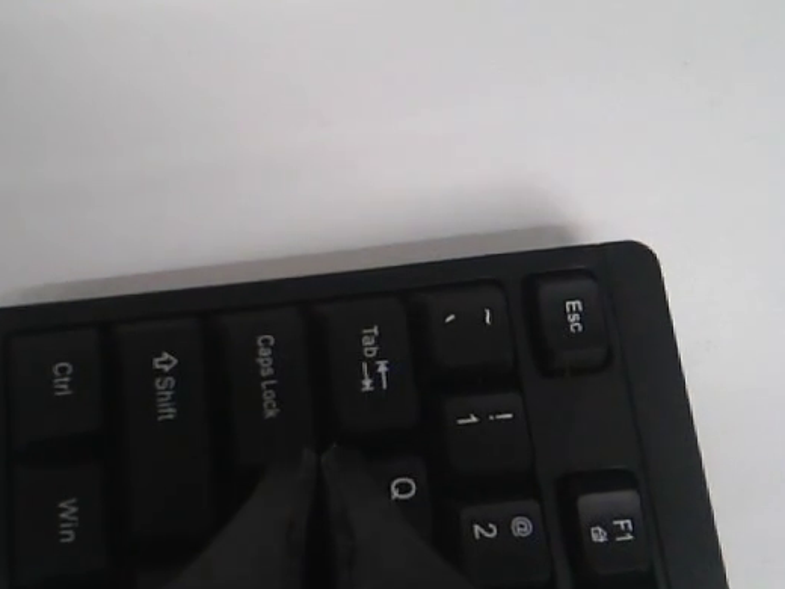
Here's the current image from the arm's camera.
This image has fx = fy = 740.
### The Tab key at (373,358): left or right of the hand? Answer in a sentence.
Horizontally, the Tab key at (373,358) is offset from the gripper to the right.

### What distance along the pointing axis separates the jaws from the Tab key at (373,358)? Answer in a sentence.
Ignoring sideways offset, the Tab key at (373,358) is ahead of the fingertips along the gripper's pointing direction by 2.5 centimeters.

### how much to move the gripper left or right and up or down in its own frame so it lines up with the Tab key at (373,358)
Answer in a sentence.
The in-plane displacement from the gripper axis to the Tab key at (373,358) amounts to 1.1 centimeters right and 2.1 centimeters up.

